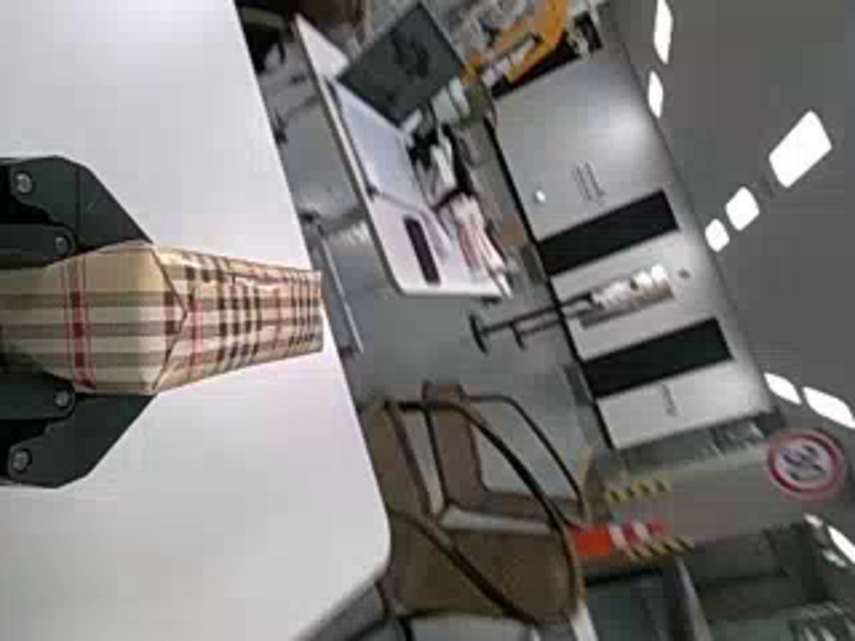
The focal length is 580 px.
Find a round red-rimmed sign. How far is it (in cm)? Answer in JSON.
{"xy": [808, 466], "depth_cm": 388.2}
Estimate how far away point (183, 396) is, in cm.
35.0
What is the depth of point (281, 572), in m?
0.366
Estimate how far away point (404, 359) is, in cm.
321.5
